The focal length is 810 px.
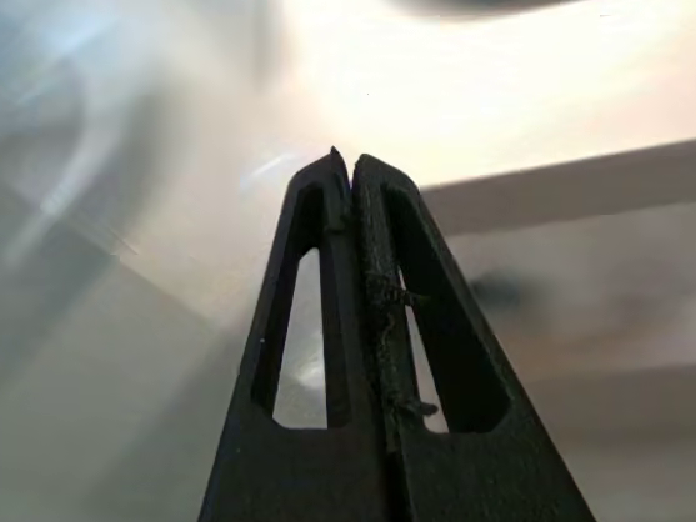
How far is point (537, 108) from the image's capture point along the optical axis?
50.8 centimetres

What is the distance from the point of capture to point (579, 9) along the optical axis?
525 mm

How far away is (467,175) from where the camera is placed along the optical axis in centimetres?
50.5

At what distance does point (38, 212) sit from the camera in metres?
0.62

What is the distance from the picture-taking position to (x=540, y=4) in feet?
1.75

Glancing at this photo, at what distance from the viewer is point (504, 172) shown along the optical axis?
49.8 centimetres

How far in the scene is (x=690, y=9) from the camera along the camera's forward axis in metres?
0.50

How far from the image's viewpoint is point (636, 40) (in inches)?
19.79

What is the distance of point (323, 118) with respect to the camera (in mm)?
562
